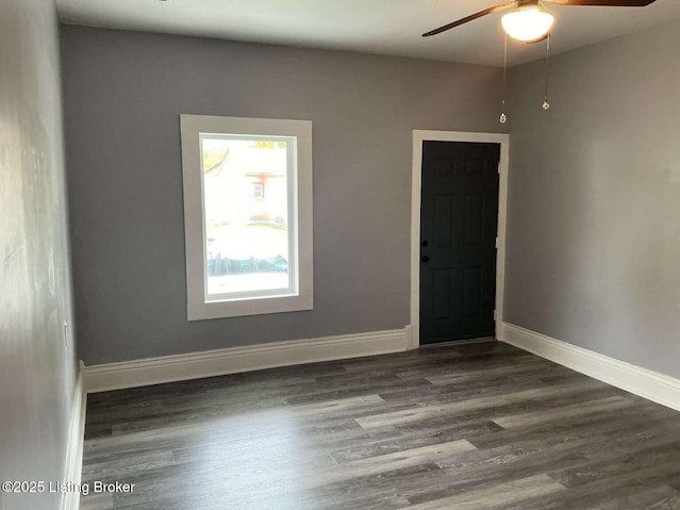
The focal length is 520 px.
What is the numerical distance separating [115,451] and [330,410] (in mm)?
1365

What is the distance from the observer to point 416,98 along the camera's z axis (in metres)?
4.75

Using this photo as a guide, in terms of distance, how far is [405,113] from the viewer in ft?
15.5

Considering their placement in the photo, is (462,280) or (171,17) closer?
(171,17)

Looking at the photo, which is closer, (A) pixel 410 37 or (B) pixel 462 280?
(A) pixel 410 37

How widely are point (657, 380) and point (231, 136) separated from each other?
372 centimetres

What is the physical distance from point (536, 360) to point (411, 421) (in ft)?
5.93

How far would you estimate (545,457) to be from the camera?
118 inches

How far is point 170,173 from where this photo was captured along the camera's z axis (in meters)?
4.00

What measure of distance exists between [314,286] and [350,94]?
1.70 meters

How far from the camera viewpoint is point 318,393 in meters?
3.91

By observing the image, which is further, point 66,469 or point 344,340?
point 344,340

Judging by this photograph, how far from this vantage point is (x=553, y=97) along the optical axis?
4602mm

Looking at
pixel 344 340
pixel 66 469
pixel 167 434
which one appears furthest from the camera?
pixel 344 340

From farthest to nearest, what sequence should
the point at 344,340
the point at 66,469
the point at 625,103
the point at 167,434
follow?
the point at 344,340 > the point at 625,103 > the point at 167,434 > the point at 66,469

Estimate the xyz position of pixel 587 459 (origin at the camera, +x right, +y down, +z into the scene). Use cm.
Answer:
(141, 116, 297)

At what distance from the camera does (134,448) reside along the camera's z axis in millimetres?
3073

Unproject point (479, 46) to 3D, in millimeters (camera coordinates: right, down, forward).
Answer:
(1141, -1708, 4274)

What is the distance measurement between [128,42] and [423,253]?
3023 mm

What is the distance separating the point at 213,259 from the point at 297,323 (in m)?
0.90

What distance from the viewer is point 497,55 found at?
460cm

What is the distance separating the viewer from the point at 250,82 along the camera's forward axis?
418 centimetres

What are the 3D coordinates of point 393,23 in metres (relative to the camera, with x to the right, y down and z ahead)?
(0.38, -1.63, 3.70)
